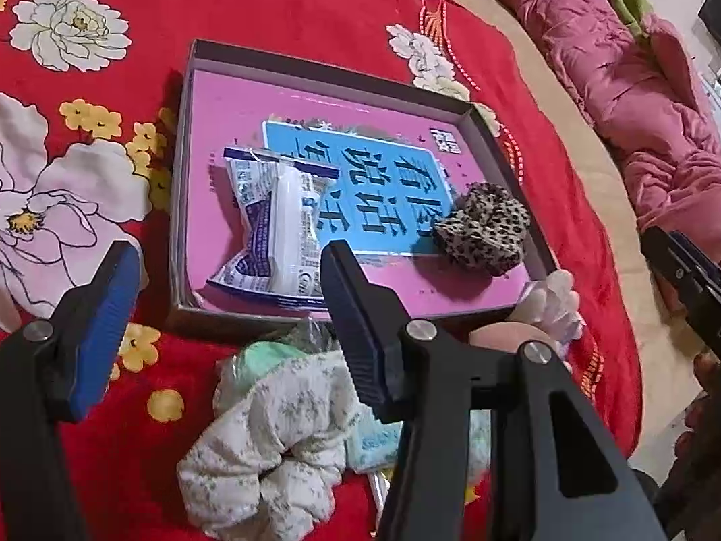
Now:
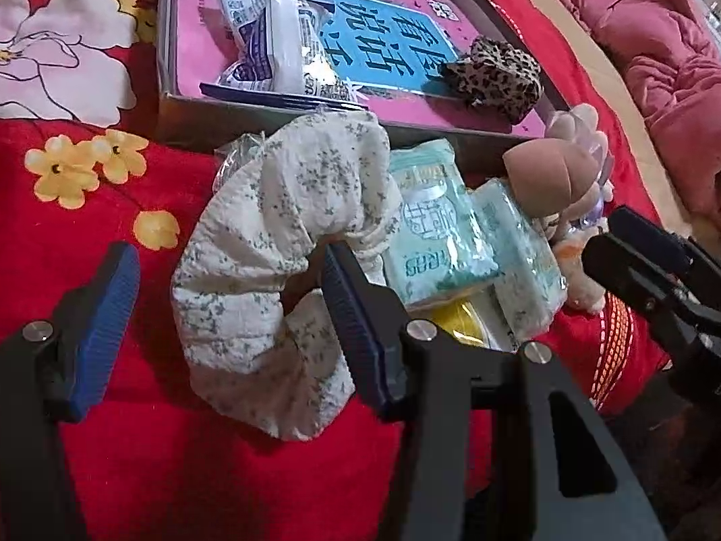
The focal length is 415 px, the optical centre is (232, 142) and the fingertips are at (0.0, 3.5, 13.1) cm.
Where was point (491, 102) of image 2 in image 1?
[474, 265]
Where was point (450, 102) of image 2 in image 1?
[437, 261]
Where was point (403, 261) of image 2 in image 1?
[362, 439]
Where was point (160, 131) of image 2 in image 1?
[170, 322]
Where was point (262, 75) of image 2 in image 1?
[262, 272]
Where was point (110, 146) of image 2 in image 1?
[129, 340]
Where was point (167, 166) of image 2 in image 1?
[176, 356]
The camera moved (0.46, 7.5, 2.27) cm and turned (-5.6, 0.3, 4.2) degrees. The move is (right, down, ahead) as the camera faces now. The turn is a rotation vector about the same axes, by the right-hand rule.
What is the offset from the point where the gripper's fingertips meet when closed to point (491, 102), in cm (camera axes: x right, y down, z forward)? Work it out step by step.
Same point in image 1: (474, 265)
Lens distortion: too large to triangulate
Depth ≈ 23.1 cm
Right of the camera ≈ 16.8 cm
Down from the camera ≈ -2.6 cm
From the fingertips = (right, down, depth) - fingertips = (16.8, -2.6, 23.1) - (0.0, 3.5, 13.1) = (16.8, -6.1, 10.0) cm
Between the fingers? no
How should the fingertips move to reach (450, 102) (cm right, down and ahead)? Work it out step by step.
Same point in image 1: (437, 261)
Lens distortion: too large to triangulate
Depth ≈ 25.1 cm
Right of the camera ≈ 14.7 cm
Down from the camera ≈ -2.7 cm
From the fingertips = (right, down, depth) - fingertips = (14.7, -2.7, 25.1) - (0.0, 3.5, 13.1) = (14.7, -6.2, 12.0) cm
Between the fingers? no
